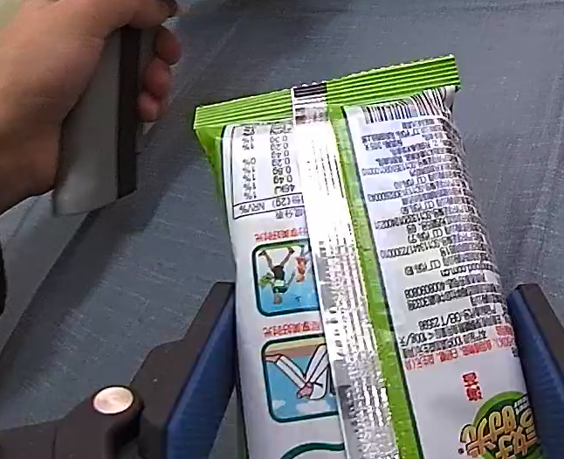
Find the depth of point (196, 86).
30.0 cm
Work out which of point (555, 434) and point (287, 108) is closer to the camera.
point (555, 434)
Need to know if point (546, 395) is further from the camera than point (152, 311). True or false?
false
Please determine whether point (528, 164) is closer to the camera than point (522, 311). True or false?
false
